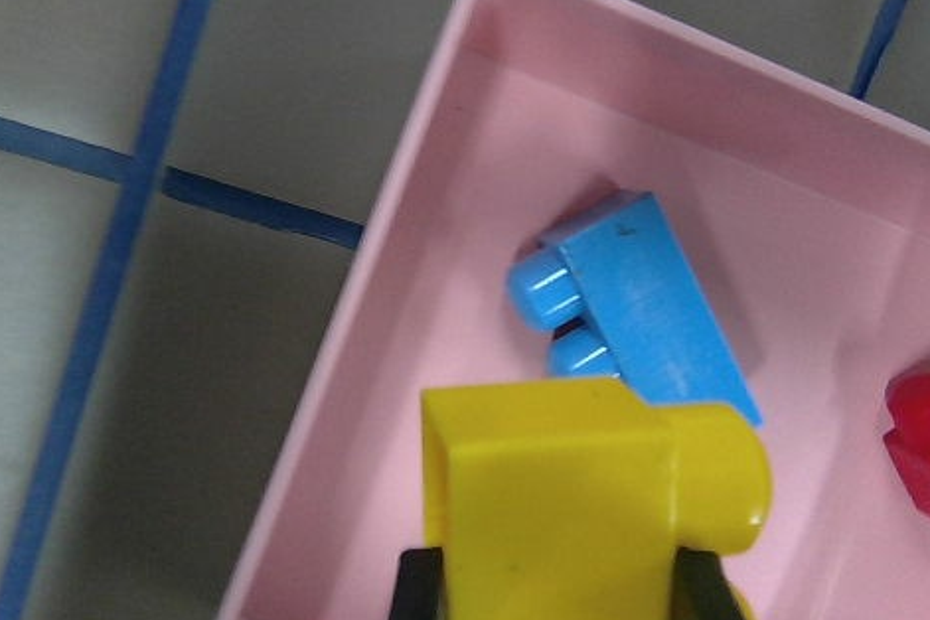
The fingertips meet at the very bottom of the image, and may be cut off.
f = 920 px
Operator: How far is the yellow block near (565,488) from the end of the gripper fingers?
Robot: 2.5 cm.
